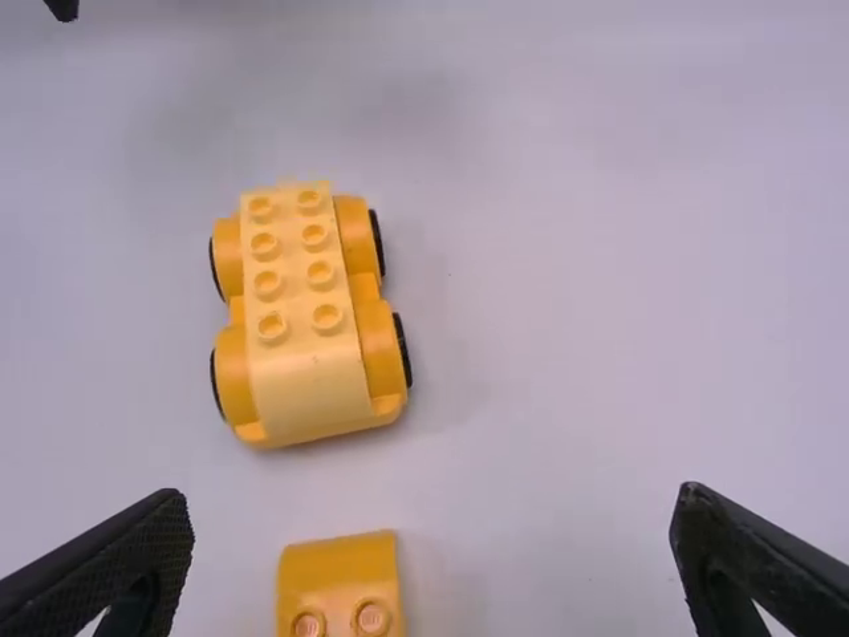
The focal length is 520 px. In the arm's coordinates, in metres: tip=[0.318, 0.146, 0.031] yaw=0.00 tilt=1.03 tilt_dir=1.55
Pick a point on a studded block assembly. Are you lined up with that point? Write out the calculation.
Studded block assembly: at (308, 364)
Going straight down, the gripper lands at: (424, 571)
Offset right in the picture ≈ -0.033 m
Offset up in the picture ≈ 0.049 m
Picture right, in the arm's axes = (cos(yaw), sin(yaw)) = (cos(0.00), sin(0.00)) = (1.000, 0.000)
Picture up, in the arm's axes = (-sin(yaw), cos(yaw)) = (0.000, 1.000)
Move = offset right × picture right + offset up × picture up = -0.033 × (1.000, 0.000) + 0.049 × (0.000, 1.000) = (-0.033, 0.049) m
New position = tip + move = (0.318, 0.146) + (-0.033, 0.049) = (0.285, 0.195) m
Length of the move = √((-0.033)² + 0.049²) = 0.059 m
Lined up (within 0.02 m)? 0.059 ≥ 0.02, so no
